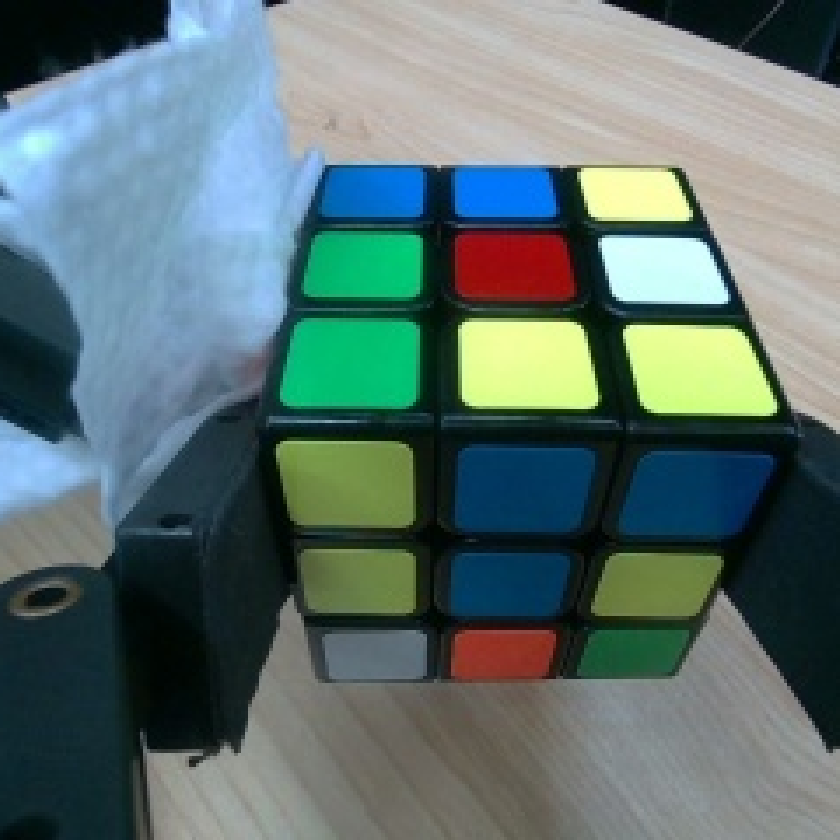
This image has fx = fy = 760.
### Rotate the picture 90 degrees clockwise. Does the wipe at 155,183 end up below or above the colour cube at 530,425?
above

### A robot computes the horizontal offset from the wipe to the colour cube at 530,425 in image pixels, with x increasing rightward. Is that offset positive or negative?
positive

